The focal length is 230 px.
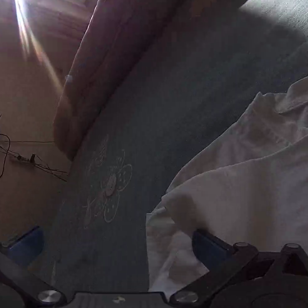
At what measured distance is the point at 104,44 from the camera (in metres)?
0.718

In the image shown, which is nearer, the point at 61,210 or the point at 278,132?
the point at 278,132

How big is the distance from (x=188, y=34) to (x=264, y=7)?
0.211 metres

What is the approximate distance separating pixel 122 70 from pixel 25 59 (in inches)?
71.30

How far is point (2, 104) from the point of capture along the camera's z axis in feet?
5.394

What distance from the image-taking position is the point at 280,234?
131 mm

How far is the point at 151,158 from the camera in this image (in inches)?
14.44

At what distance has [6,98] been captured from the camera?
66.67 inches

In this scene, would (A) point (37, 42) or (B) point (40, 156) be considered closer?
(B) point (40, 156)

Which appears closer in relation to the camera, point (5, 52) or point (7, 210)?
point (7, 210)

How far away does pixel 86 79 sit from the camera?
86.6 centimetres

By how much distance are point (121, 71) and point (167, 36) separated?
294 mm

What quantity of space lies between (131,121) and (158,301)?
0.497 m

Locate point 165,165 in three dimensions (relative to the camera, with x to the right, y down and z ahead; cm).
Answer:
(1.6, 1.5, 32.0)

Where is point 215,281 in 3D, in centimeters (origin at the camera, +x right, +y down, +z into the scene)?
(2.1, 4.0, 6.5)

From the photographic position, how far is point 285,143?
0.537ft

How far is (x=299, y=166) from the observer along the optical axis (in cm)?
14.7
